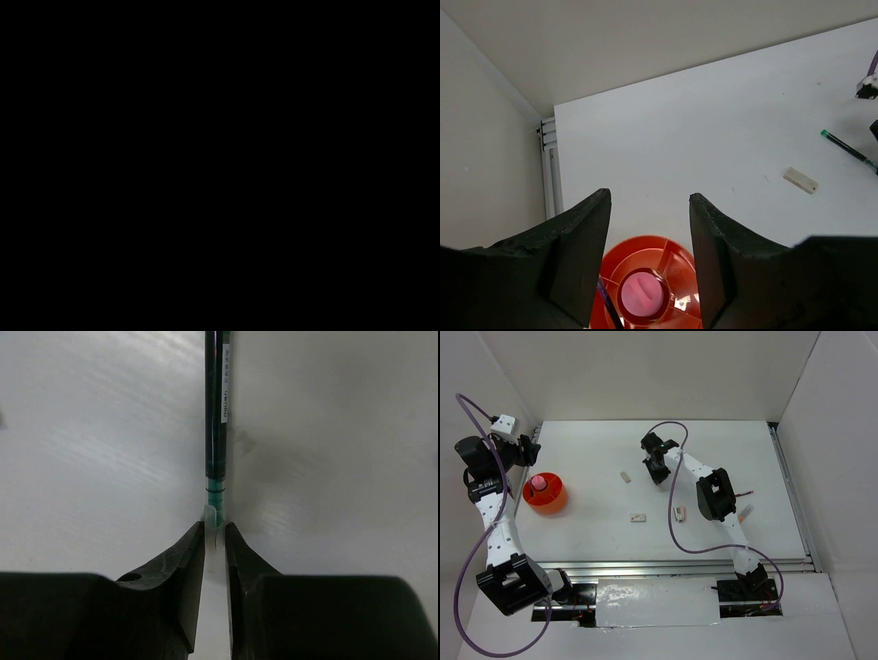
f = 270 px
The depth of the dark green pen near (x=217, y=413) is 11 centimeters.
